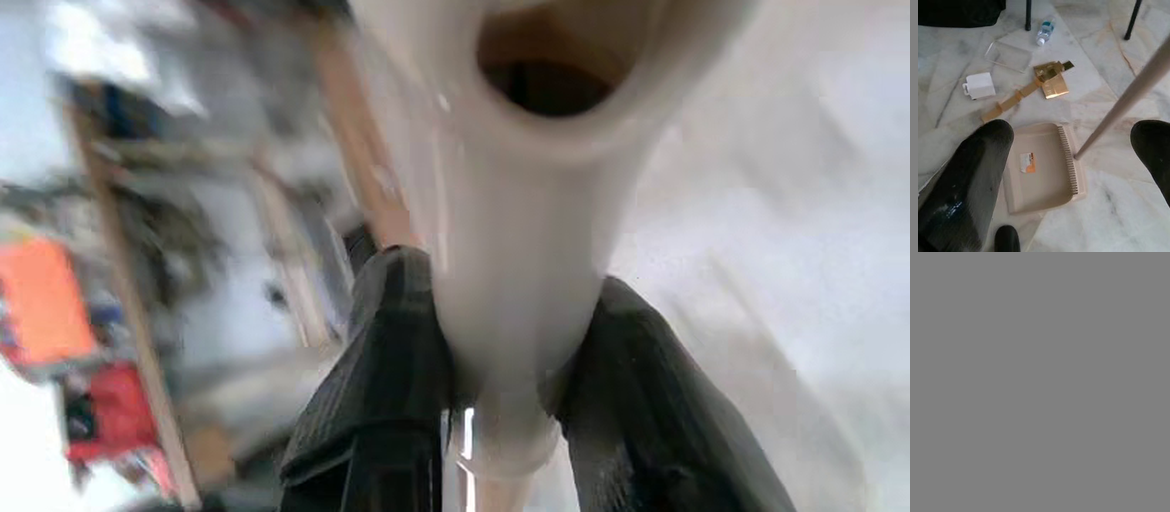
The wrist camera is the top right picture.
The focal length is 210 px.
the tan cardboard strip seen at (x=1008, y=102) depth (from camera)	28.7 inches
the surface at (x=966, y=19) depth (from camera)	31.4 inches
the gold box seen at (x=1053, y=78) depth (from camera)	29.8 inches
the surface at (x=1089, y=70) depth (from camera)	31.8 inches
